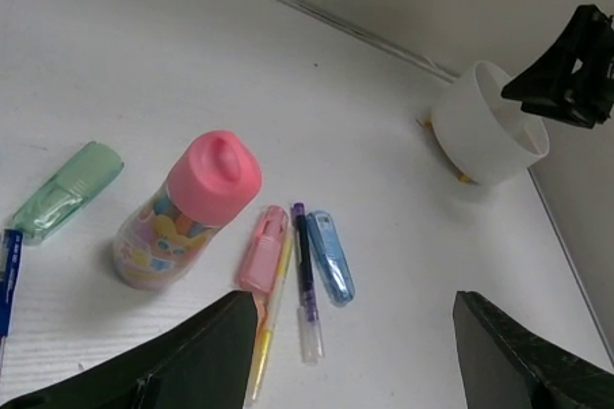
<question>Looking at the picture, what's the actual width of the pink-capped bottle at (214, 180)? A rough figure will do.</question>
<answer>about 4 cm</answer>
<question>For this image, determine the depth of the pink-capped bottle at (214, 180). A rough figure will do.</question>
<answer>about 26 cm</answer>
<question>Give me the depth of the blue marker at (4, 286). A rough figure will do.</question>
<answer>about 28 cm</answer>
